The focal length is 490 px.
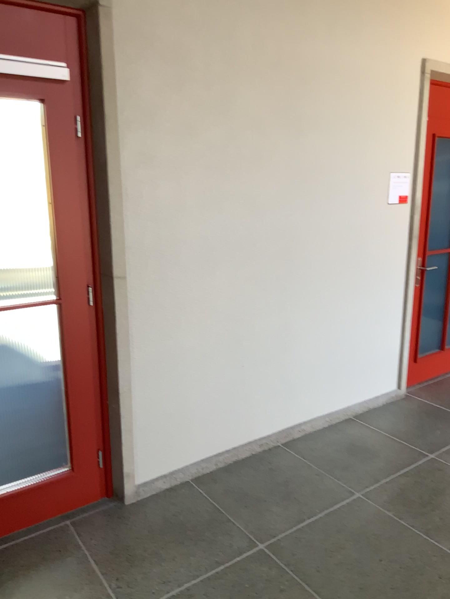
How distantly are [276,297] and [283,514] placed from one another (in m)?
1.22

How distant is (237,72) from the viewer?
259 centimetres

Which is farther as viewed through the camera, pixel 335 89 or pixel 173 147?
pixel 335 89

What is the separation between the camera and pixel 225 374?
2904 millimetres

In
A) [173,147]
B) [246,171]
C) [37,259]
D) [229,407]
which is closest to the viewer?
[37,259]

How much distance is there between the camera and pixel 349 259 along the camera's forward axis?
3367 millimetres

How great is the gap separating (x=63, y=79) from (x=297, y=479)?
2348mm

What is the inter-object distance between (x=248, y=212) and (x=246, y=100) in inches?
23.5

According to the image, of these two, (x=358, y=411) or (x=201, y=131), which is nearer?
(x=201, y=131)

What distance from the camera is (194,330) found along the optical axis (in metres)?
2.73

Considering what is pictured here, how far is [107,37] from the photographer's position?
7.03ft

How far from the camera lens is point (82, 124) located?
2.26 m

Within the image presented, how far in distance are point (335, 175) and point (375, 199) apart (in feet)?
1.44

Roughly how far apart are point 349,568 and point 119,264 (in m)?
1.71

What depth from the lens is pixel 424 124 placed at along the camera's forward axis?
11.6 ft

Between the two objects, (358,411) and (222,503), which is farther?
(358,411)

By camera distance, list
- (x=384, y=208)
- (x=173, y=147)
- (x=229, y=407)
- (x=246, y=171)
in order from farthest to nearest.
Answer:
(x=384, y=208), (x=229, y=407), (x=246, y=171), (x=173, y=147)

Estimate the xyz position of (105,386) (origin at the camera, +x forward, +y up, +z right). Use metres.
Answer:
(2.51, -0.47, -0.60)

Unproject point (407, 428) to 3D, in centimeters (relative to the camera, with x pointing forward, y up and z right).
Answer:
(336, -92, 125)

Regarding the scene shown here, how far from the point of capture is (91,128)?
2279 millimetres

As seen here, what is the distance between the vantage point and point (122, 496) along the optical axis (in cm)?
260

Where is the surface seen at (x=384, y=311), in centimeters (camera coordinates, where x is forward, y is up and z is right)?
(368, -14, 119)

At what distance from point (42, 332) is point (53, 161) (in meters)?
0.79
